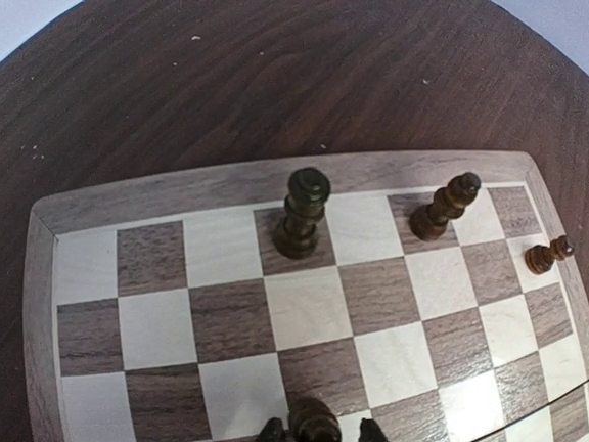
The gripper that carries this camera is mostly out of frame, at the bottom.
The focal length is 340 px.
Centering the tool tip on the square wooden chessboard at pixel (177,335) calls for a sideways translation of 2 inches left.
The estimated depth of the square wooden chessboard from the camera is 5 inches.
